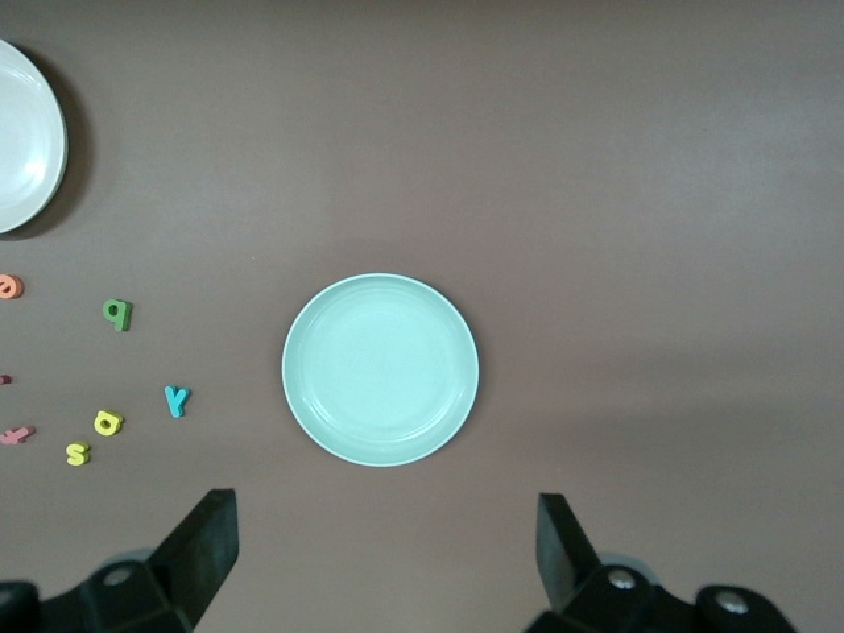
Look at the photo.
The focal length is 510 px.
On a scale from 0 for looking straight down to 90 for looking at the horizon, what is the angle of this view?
Around 7°
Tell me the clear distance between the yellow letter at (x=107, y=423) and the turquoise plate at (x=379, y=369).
Around 8 inches
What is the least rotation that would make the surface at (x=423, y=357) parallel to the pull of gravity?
Around 88°
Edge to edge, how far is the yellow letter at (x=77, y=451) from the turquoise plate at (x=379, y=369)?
Around 9 inches
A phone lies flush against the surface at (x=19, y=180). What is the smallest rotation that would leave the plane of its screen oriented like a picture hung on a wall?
Around 85°
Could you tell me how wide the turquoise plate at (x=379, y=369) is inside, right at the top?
Around 7 inches
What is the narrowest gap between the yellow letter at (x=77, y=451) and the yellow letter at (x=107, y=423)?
Around 1 inch
